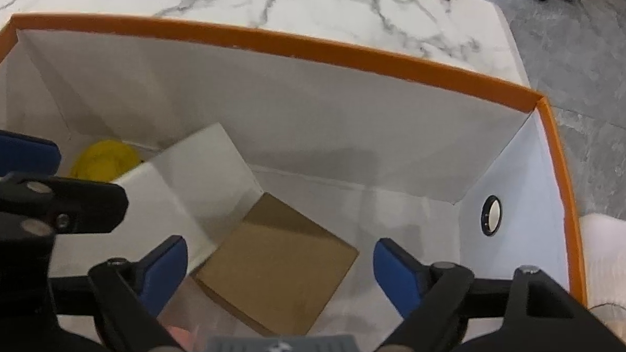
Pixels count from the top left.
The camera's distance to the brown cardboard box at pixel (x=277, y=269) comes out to 17.9 cm.
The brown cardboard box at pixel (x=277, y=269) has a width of 5.7 cm.
